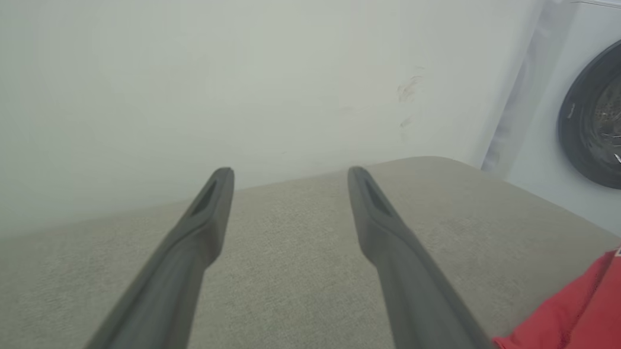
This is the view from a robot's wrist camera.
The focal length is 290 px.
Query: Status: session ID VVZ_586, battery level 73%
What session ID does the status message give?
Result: The session ID is VVZ_586.
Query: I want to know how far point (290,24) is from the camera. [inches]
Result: 20.3
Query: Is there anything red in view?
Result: Yes, at the lower right.
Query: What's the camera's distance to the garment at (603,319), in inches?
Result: 8.7
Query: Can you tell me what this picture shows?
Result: Two grey gripper fingers reach over a plain greyish-beige surface in front of a pale wall, with red fabric and part of a white appliance with a dark round door on the right.
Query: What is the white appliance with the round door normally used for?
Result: It is normally used for washing or drying clothes.
